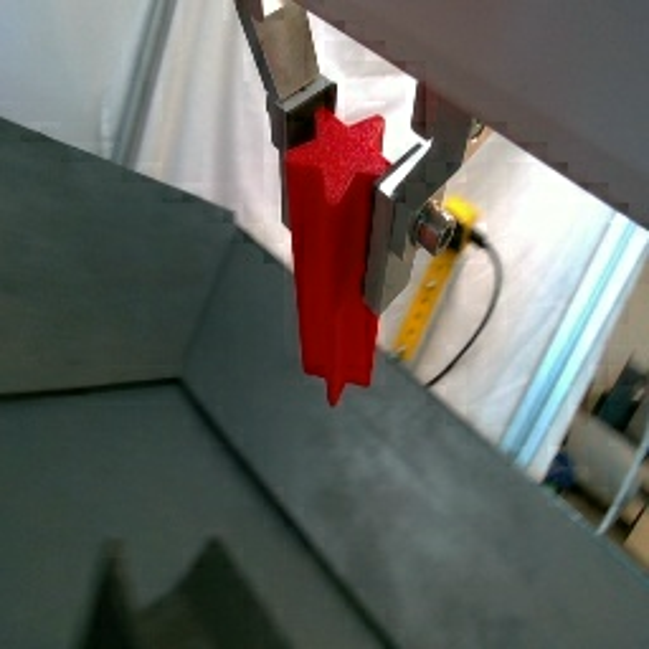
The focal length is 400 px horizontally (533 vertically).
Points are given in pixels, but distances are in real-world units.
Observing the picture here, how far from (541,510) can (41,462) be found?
48.5 cm

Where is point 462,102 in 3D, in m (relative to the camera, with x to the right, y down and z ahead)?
(0.029, -0.033, 0.078)

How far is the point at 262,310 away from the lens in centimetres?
56.4

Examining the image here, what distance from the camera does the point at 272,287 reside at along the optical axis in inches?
22.94

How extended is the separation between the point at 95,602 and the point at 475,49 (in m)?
0.272

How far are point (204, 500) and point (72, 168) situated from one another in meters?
0.310

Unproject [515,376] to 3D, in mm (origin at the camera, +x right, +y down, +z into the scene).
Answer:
(267, 49, 530)

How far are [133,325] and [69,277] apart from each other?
0.262ft

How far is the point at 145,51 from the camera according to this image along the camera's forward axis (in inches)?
34.62

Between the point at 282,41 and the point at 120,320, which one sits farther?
the point at 120,320

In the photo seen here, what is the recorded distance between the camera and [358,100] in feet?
2.125

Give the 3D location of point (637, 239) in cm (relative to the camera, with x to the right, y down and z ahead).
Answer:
(37.1, -7.6, 45.5)

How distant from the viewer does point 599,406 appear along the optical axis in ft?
10.565

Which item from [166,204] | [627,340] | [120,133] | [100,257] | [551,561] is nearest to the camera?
[551,561]

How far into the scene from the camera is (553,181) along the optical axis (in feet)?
1.714

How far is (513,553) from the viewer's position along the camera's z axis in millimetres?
402

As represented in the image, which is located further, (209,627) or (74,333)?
(74,333)

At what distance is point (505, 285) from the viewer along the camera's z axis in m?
0.542

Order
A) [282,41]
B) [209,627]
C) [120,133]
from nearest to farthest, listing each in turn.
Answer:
1. [282,41]
2. [209,627]
3. [120,133]

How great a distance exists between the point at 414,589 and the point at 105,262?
42.8cm

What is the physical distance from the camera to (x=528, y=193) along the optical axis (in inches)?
21.05

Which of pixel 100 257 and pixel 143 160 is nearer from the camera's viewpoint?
pixel 100 257

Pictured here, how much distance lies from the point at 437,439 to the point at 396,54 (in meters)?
0.424
